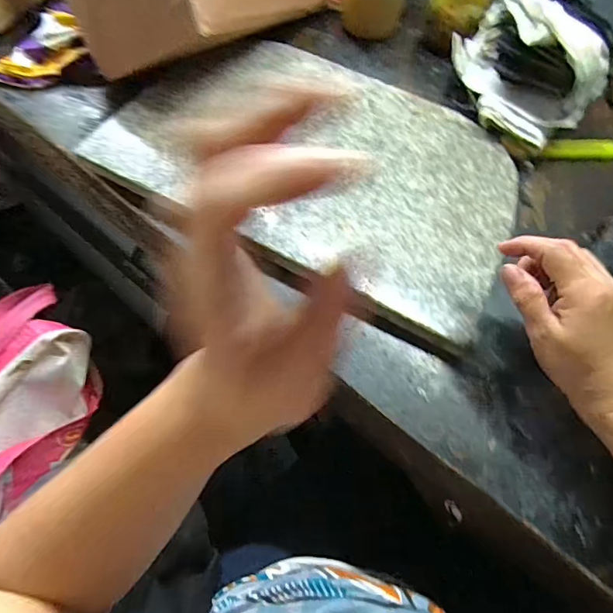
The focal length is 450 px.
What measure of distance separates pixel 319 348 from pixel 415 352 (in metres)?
0.212

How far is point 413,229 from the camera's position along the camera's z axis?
0.417m

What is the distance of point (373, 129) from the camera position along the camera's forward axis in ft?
1.572

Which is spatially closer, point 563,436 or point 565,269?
point 565,269

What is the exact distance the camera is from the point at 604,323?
300 mm

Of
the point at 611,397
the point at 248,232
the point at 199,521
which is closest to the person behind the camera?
the point at 611,397

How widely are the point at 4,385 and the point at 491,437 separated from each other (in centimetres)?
46.6

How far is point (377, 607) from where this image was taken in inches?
13.42

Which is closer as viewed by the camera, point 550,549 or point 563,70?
point 550,549

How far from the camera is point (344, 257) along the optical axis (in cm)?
39.6

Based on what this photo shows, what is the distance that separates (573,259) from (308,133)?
285 mm

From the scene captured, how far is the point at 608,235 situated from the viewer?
1.436 feet

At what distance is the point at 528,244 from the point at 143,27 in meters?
0.392

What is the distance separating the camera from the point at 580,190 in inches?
19.26

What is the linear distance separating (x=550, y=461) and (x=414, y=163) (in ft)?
0.975

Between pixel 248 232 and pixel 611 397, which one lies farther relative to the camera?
pixel 248 232

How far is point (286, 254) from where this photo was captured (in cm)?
39.3

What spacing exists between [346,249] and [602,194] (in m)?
0.302

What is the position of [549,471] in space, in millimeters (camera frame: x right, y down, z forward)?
(181, 123, 338)

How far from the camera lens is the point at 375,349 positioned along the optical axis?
37.6 centimetres

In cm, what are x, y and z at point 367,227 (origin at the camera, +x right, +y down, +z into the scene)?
(5.7, -7.3, 41.5)

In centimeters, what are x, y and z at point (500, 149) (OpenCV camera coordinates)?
(20.7, -16.8, 47.9)

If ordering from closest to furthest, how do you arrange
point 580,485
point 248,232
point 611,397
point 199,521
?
point 611,397 < point 580,485 < point 248,232 < point 199,521
